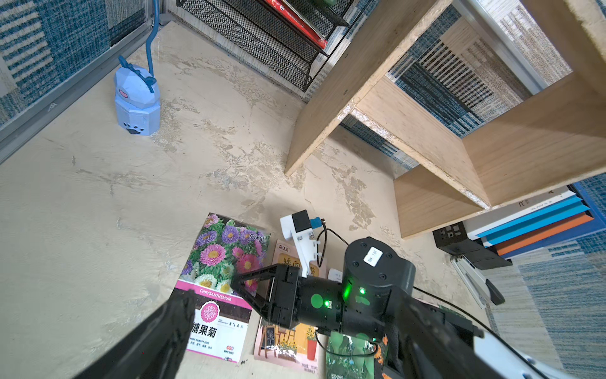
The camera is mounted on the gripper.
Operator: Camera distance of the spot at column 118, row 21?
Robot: 18.0 in
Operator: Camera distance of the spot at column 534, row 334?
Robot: 23.1 in
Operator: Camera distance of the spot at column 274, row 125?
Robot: 21.3 in
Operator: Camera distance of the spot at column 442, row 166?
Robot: 15.6 in
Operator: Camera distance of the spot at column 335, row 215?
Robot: 19.9 in
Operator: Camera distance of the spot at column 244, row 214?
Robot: 15.4 in
